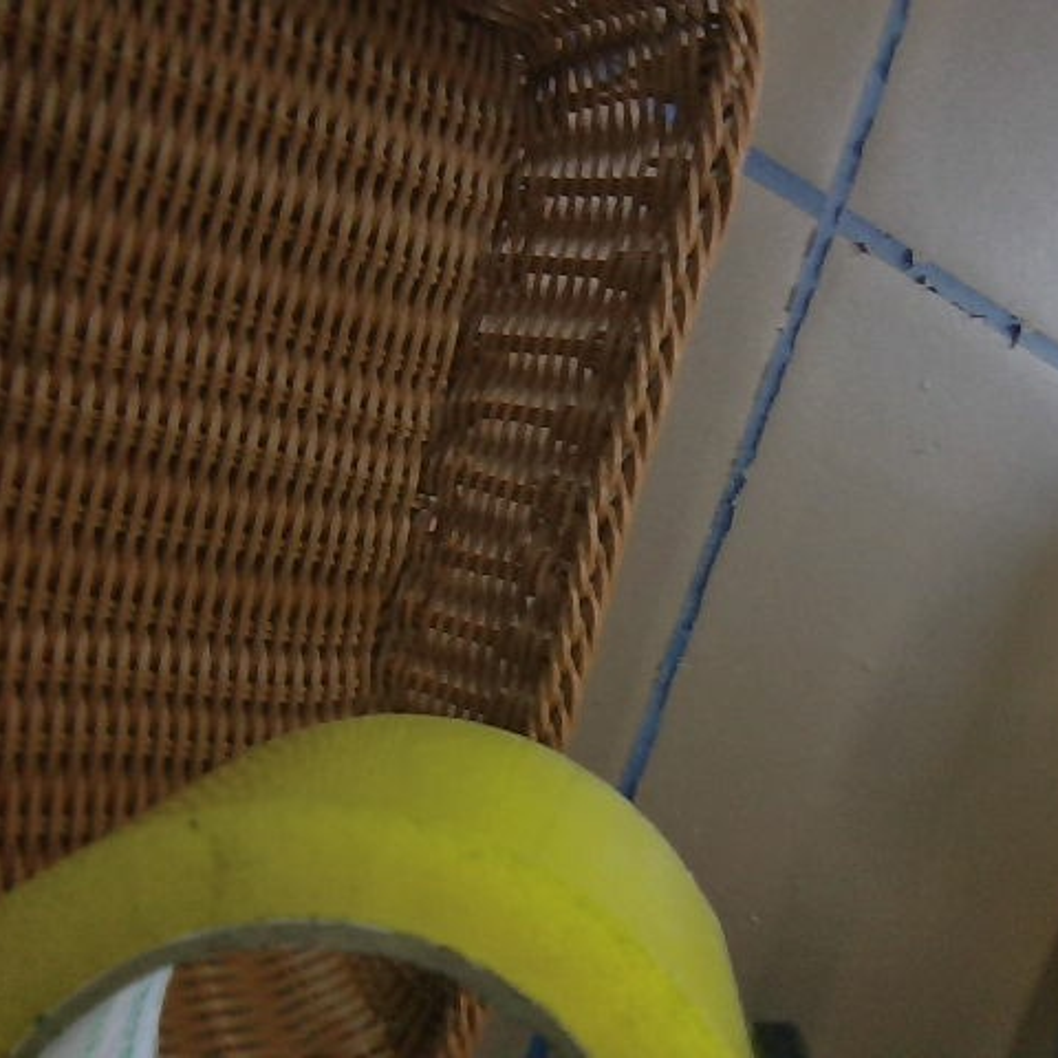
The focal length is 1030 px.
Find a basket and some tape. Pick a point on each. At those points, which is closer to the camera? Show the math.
Basket: pixel (307, 292), depth ≈ 28.8 cm
Tape: pixel (450, 847), depth ≈ 11.3 cm
Comparison: 11.3 < 28.8
Closer: tape
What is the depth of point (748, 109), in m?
0.278
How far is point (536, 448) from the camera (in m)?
0.298
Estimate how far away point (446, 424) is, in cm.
31.5
